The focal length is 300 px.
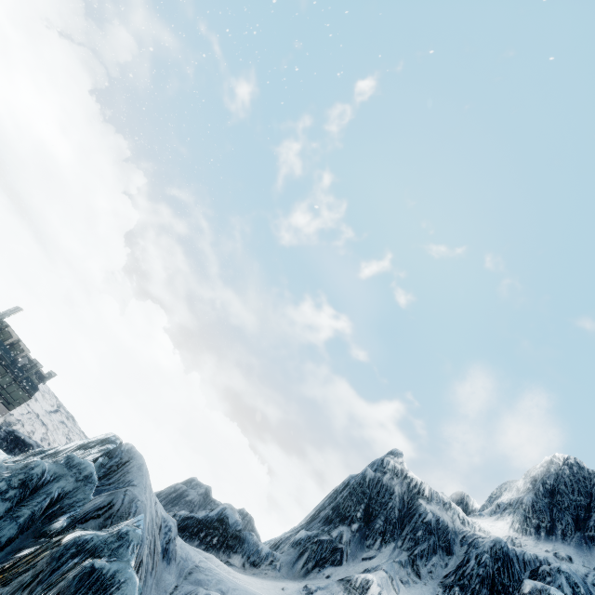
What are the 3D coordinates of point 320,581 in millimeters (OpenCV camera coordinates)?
(1087, 13552, 14195)

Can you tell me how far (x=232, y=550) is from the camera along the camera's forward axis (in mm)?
15141

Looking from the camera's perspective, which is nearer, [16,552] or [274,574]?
[16,552]

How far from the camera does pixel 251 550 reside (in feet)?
50.8

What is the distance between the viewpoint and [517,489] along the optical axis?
86.2 ft

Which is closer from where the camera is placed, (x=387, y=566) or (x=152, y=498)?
(x=152, y=498)

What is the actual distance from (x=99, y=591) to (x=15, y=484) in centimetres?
249

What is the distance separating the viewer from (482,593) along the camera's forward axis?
13.8 metres

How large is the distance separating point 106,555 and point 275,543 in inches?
719

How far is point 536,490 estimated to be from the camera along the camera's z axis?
23.3 metres

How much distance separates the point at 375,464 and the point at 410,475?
8.82ft

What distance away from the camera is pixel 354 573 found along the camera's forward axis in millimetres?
15039

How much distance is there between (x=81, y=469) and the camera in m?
6.09

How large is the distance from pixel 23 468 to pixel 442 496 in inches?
1020

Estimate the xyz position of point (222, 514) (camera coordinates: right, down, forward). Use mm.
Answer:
(-4080, 11835, 16219)

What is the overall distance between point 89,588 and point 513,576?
1982 centimetres

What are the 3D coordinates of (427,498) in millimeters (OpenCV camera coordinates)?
(9141, 14187, 20969)

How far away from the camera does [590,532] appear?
19.5 m

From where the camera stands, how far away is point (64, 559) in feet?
13.3

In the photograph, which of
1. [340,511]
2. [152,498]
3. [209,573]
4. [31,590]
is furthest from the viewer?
[340,511]

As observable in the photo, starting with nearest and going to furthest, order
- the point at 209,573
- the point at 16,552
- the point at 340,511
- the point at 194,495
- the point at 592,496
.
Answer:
the point at 16,552 → the point at 209,573 → the point at 340,511 → the point at 592,496 → the point at 194,495

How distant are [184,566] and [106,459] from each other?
478 cm
